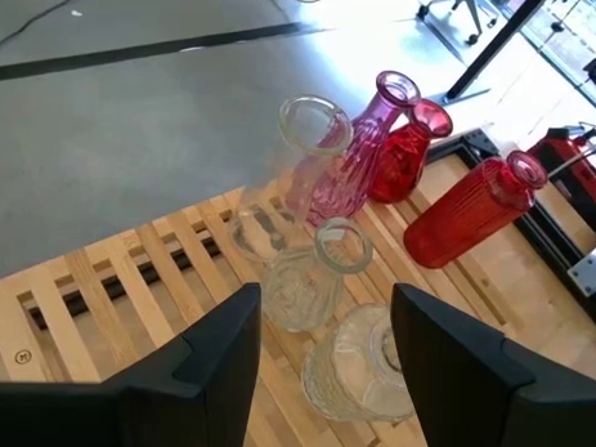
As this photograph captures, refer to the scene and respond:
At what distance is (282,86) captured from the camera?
2099mm

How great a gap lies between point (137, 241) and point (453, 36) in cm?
310.9

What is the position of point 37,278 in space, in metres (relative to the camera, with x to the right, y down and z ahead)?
(-0.182, 0.039, 0.284)

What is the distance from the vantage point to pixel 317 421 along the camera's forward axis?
0.313 metres

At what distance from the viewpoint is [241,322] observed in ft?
0.259

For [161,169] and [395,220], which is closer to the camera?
[395,220]

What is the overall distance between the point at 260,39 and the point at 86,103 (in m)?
1.018

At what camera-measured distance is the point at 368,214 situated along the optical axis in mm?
425

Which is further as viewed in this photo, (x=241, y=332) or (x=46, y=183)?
(x=46, y=183)

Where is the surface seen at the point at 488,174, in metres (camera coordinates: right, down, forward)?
(0.157, -0.040, 0.348)

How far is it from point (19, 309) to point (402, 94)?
0.298 m

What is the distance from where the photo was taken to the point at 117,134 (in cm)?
161.0

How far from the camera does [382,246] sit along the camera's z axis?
0.410 metres

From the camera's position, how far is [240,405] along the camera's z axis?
0.079 m

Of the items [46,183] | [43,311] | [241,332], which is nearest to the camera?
[241,332]

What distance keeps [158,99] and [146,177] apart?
1.372 ft

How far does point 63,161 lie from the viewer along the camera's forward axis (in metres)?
1.468

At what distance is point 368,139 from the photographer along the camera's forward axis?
0.322m

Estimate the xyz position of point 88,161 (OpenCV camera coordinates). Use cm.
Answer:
(-76.9, -22.6, 150.1)

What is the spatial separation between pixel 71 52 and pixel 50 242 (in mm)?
911

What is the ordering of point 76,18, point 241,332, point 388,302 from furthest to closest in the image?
point 76,18
point 388,302
point 241,332

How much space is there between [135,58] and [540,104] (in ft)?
7.593

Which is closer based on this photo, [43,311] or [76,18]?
[43,311]
